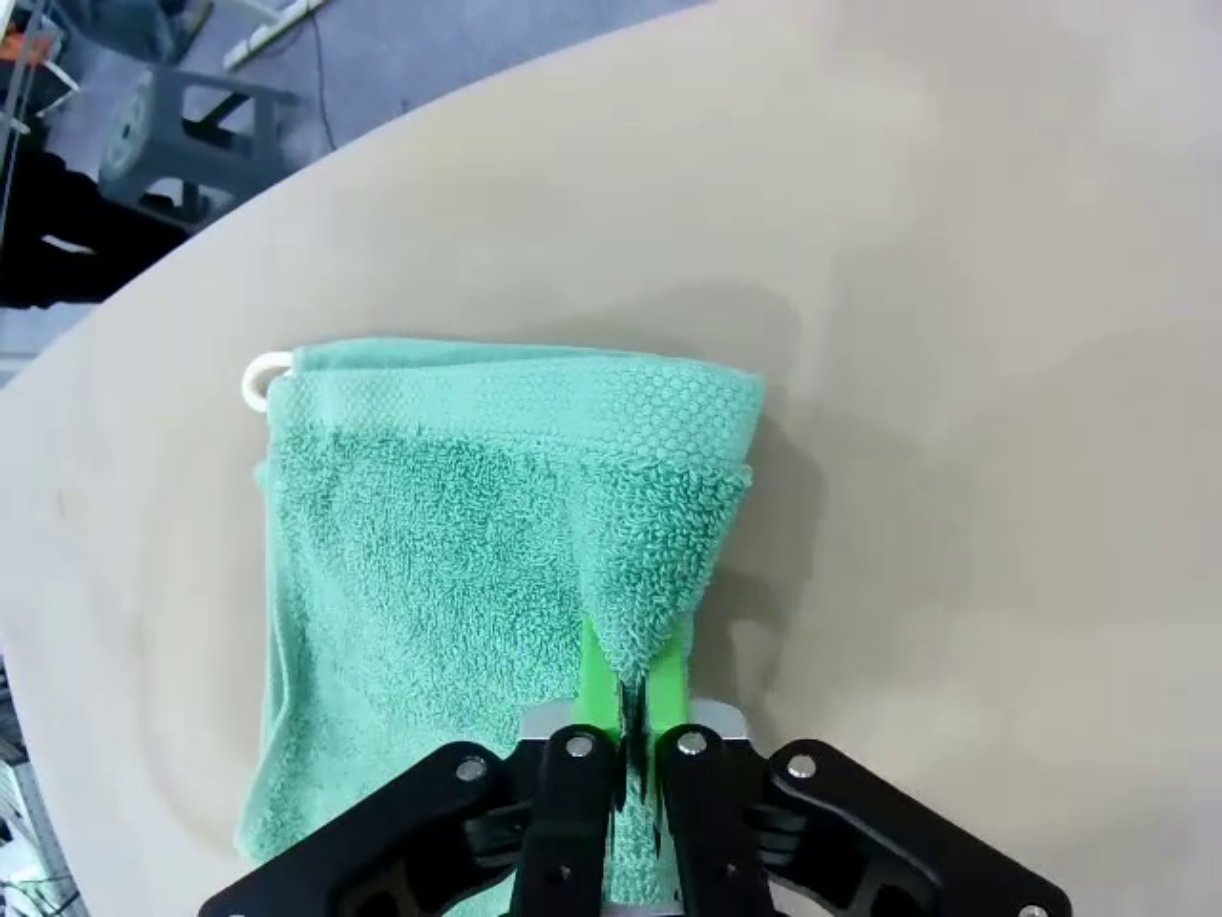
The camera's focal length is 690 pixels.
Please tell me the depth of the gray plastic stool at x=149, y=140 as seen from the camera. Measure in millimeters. ~1093 millimetres
